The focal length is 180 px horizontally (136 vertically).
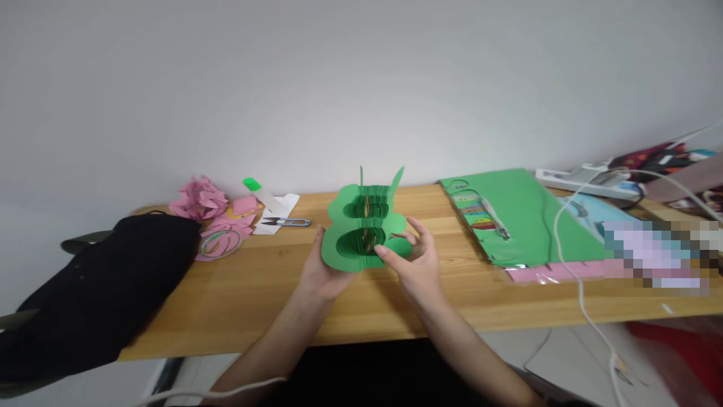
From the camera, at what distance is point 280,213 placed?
1.415ft

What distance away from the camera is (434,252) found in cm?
22.4

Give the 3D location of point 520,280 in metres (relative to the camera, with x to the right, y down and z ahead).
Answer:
(0.272, 0.169, 0.302)

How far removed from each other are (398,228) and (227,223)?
39.8 centimetres

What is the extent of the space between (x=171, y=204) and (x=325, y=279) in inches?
16.47

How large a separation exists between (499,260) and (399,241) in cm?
20.9

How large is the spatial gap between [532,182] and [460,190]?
158 millimetres

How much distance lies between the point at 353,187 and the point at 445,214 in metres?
0.295

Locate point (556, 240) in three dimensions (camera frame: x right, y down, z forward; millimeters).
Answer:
(357, 87, 323)

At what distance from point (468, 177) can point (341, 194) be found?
0.406m

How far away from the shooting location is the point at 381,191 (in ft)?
0.714

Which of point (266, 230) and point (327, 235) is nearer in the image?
point (327, 235)

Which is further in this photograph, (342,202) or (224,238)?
(224,238)

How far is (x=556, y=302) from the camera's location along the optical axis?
0.273 m

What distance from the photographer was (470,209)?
15.73 inches

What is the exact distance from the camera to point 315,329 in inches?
7.98

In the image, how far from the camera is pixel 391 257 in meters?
0.208

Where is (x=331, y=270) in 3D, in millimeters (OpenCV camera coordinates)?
(-35, 109, 221)

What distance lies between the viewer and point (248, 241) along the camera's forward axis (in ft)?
1.273

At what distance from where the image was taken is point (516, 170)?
0.448 m
